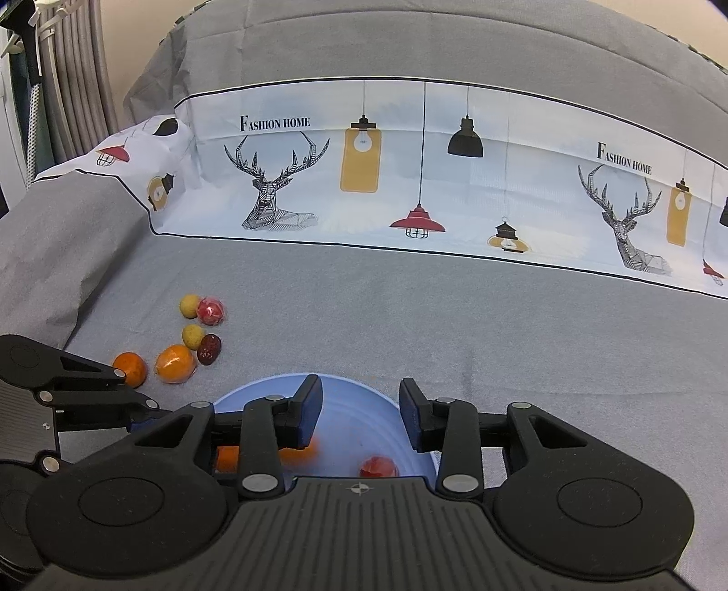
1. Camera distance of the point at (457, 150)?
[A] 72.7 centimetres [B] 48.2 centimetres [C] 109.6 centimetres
[B]
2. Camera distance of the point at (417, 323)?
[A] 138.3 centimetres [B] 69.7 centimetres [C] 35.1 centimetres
[C]
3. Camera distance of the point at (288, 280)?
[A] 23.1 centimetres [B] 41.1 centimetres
[B]
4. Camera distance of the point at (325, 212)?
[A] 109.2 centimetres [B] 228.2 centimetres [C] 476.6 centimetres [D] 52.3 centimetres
[D]
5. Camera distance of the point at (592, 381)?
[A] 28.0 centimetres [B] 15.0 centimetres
[A]
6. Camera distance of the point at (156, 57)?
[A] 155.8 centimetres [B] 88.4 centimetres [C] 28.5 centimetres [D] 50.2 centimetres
[D]
